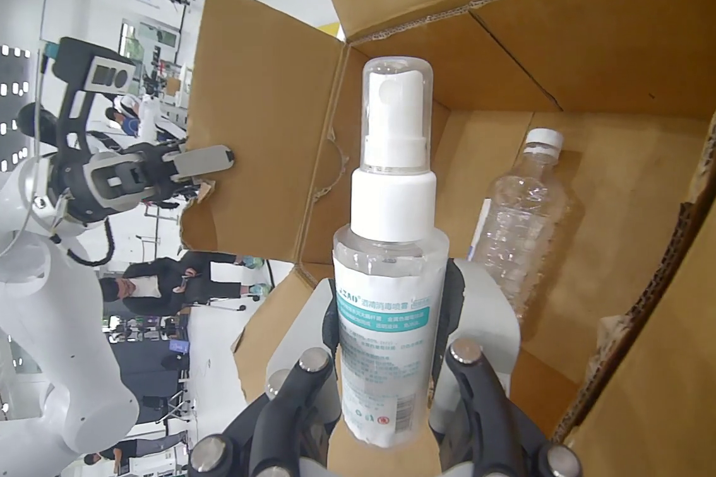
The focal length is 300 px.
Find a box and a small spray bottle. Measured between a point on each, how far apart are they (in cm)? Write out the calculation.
Box: at (646, 65), depth ≈ 16.6 cm
Small spray bottle: at (391, 255), depth ≈ 9.3 cm
Gap in the image plane ≈ 19.8 cm
Depth gap = 16.6 - 9.3 = 7.3 cm
Total distance = √(gap in the image plane² + depth gap²) = √(19.8² + 7.3²) = 21.1 cm
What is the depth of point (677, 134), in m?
0.206
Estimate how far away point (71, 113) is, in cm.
24.5
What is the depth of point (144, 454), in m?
4.286
